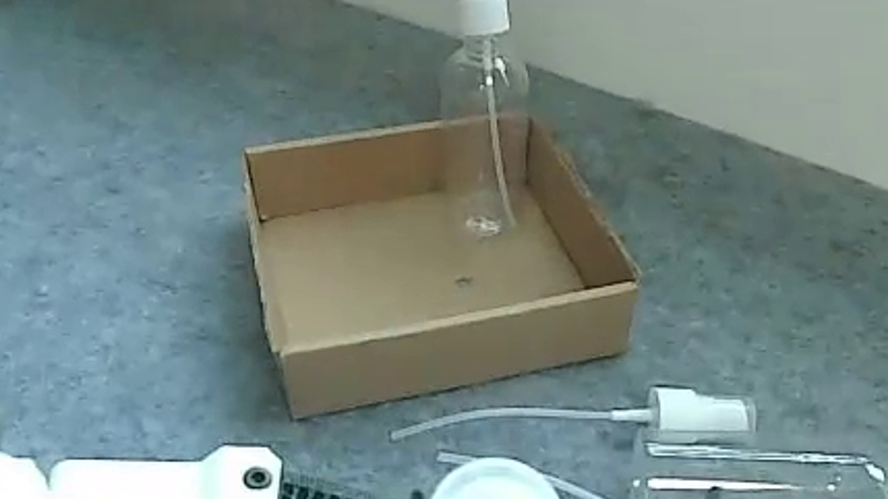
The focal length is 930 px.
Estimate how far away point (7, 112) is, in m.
0.570
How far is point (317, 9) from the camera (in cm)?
67.6
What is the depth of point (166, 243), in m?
0.482
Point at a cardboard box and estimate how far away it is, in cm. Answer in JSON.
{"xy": [390, 305], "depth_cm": 44.7}
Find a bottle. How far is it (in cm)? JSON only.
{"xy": [483, 81], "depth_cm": 43.0}
